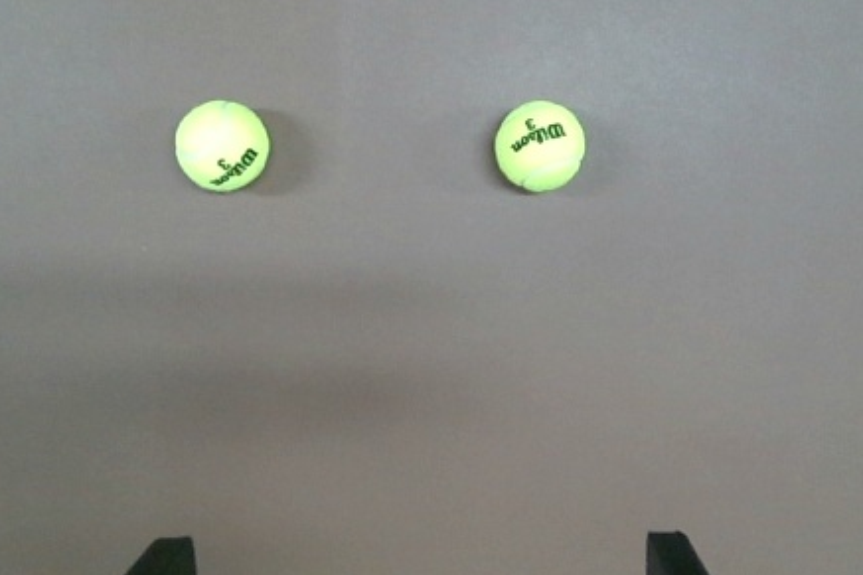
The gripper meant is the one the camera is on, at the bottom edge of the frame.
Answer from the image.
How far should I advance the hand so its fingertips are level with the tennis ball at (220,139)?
Something like 40.3 centimetres.
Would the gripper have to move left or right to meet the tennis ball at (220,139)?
Pretty sure it's left.
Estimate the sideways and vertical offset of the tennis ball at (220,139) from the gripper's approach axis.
Go 16.8 centimetres to the left and 10.8 centimetres up.
